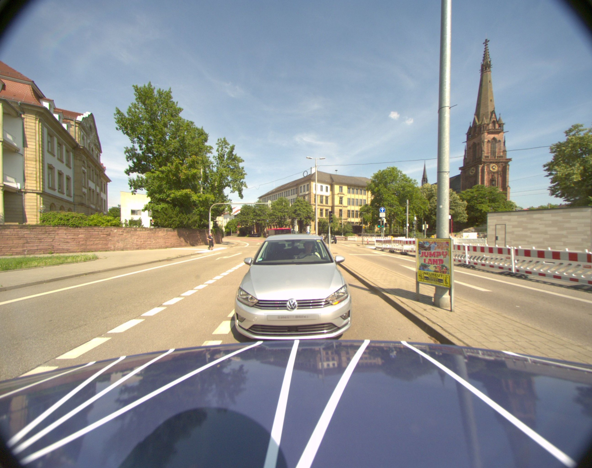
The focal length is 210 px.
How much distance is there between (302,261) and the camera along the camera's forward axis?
479 cm

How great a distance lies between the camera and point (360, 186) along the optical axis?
77263mm

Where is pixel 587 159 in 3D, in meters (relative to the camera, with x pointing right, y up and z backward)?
(45.90, 12.14, -32.89)

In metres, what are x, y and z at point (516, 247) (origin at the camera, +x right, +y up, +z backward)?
(12.51, -0.65, -11.86)

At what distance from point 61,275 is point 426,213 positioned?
66870 mm

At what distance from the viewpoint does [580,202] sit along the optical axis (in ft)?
109

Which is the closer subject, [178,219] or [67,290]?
[67,290]

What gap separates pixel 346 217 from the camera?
2926 inches

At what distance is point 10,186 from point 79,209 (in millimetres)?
11556

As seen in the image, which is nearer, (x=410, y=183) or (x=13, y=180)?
(x=13, y=180)

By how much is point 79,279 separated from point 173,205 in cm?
1928

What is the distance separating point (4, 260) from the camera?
479 inches

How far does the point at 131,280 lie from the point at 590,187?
62.6 meters

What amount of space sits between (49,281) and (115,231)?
13.7 m

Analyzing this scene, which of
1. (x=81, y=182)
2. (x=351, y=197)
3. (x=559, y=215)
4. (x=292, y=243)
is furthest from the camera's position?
(x=351, y=197)

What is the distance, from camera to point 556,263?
6.54 meters

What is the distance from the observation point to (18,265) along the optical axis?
9791 millimetres

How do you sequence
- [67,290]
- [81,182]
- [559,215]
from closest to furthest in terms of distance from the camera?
[67,290], [559,215], [81,182]

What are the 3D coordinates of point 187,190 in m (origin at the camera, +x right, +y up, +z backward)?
(-12.08, 5.01, -22.93)

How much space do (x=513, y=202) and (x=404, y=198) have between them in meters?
49.1

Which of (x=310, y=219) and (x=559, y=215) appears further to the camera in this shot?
(x=310, y=219)

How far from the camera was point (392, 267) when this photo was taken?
10.0m

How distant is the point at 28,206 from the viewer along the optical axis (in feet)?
74.2
